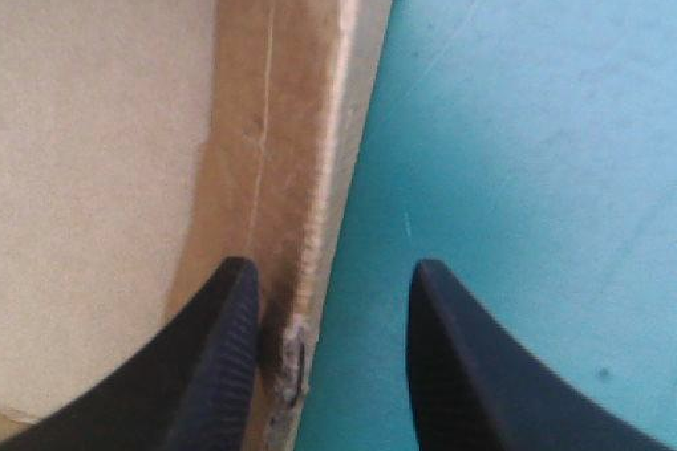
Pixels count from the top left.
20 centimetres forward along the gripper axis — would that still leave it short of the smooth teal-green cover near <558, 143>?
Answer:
No.
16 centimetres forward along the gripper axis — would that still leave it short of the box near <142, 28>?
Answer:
No.
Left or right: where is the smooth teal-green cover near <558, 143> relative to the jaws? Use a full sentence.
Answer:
The smooth teal-green cover near <558, 143> lies to the gripper's right.
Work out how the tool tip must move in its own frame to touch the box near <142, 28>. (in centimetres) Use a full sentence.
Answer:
In the end effector's own frame, reaching the box near <142, 28> takes a move of 6.3 centimetres to the left, 2.8 centimetres up and 11.7 centimetres forward.
